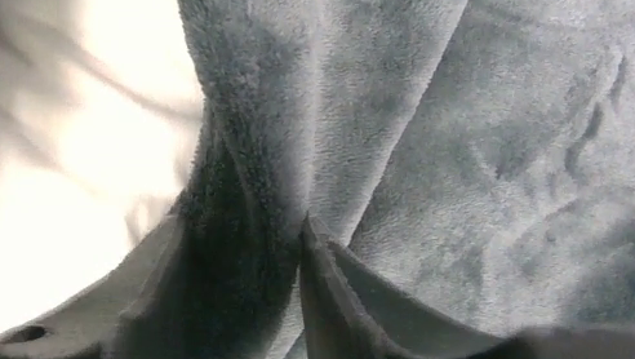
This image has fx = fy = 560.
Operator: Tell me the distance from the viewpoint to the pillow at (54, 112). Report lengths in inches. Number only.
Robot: 6.0
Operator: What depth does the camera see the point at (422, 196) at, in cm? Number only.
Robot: 20.0
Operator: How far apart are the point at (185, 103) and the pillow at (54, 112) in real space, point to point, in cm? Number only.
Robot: 3.8
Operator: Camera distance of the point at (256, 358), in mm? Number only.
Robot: 141
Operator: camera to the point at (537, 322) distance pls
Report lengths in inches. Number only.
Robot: 8.7
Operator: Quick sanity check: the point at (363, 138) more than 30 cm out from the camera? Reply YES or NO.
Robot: NO
